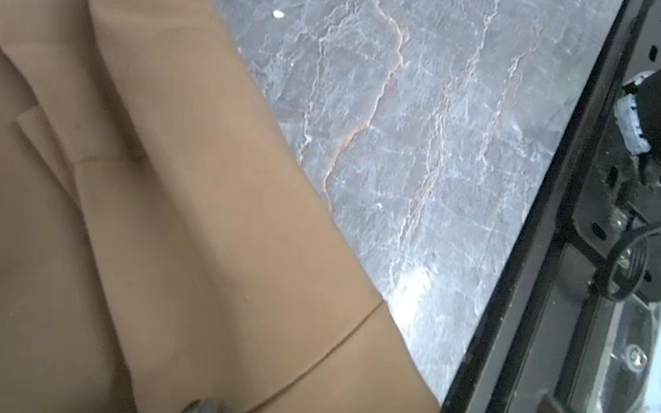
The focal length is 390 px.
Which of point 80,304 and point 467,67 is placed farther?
point 467,67

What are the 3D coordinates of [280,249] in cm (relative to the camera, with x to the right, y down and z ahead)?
(-1.3, 1.1, 11.0)

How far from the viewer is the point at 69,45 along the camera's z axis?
15.0 cm

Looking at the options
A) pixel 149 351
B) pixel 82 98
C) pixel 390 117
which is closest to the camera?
pixel 149 351

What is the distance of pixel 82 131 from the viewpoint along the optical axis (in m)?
0.143

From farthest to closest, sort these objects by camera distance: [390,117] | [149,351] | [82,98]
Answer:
[390,117] > [82,98] > [149,351]

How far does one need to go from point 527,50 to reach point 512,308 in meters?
0.143

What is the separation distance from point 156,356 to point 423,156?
130mm

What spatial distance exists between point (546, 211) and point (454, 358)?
88 mm

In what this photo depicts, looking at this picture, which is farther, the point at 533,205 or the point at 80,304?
the point at 533,205

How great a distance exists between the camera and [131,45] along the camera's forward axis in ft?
0.372

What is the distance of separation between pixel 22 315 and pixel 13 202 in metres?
0.034

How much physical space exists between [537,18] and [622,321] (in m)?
0.171

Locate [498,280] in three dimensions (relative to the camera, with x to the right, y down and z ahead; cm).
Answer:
(8.4, 3.4, 18.8)

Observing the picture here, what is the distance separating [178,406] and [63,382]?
4.2 cm

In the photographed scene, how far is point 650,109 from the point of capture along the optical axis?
20.0 cm

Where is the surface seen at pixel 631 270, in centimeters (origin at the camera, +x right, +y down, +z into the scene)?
(15.8, 3.1, 19.1)

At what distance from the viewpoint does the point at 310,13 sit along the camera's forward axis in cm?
18.5

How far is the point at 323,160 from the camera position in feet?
0.563

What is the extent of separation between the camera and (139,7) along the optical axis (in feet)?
0.367

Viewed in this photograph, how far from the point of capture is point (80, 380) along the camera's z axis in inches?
5.27

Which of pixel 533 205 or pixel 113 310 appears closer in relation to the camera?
pixel 113 310

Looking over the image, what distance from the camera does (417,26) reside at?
20.2 cm
